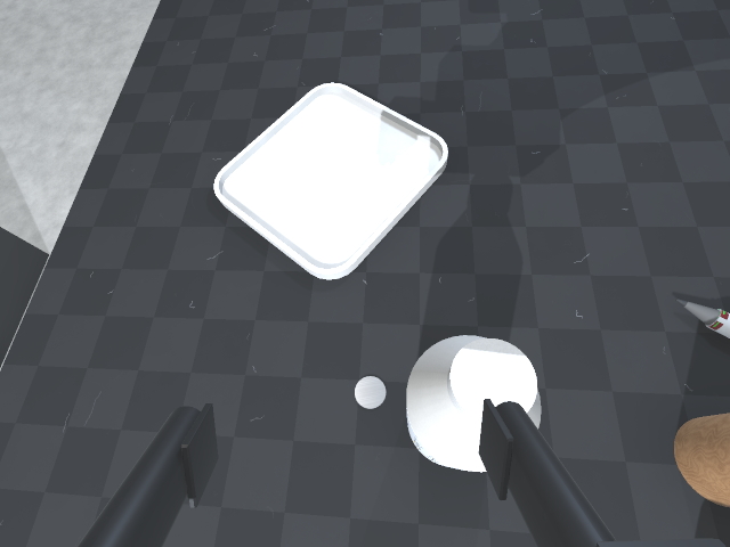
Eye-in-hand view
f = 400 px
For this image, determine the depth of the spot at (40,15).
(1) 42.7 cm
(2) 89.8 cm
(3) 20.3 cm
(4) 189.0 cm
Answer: (4) 189.0 cm
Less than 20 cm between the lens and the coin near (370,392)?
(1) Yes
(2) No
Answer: (2) No
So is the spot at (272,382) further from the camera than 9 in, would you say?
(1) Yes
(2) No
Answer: (1) Yes
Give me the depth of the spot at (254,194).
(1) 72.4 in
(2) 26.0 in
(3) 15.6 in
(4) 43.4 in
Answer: (3) 15.6 in
